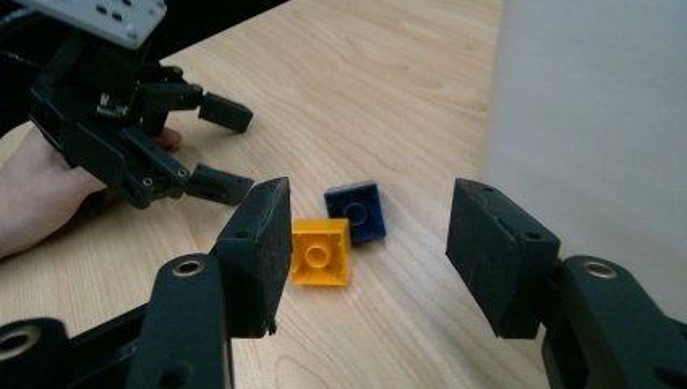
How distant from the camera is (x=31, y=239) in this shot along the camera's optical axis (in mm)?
238

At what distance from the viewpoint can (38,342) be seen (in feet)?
0.181

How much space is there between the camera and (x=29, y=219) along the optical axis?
22.5 cm

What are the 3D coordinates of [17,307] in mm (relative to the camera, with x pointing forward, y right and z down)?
(228, -212, 73)

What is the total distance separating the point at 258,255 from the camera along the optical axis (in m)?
0.074

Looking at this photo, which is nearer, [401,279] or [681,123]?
[681,123]

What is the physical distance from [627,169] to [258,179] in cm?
21.9

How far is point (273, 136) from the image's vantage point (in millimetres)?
297

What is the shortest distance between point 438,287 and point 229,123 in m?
0.213

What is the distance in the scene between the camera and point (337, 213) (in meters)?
0.211

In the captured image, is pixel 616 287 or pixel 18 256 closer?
pixel 616 287

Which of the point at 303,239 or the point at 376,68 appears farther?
the point at 376,68

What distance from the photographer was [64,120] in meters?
0.190

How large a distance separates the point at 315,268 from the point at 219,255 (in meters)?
0.126

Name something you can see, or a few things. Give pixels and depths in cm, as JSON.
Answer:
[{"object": "yellow brick", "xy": [321, 250], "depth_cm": 19.2}]

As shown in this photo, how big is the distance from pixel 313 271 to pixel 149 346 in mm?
146

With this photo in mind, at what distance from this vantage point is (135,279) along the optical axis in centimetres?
22.6

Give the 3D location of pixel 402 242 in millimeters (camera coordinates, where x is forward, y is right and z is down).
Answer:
(211, 36, 28)
